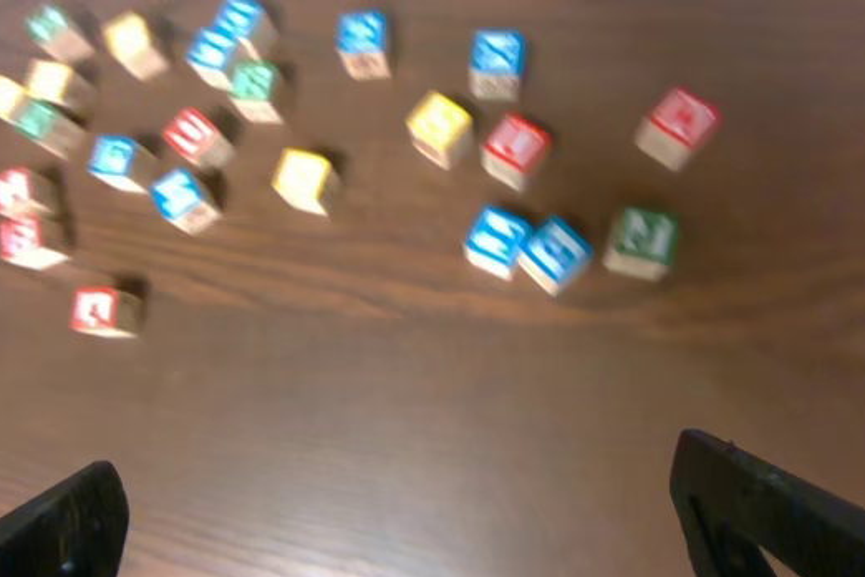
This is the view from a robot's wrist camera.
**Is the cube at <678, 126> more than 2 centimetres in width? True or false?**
True

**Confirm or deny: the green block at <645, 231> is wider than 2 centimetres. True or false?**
True

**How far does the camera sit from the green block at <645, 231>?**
Approximately 30.9 centimetres

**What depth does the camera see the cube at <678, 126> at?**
Approximately 31.8 centimetres

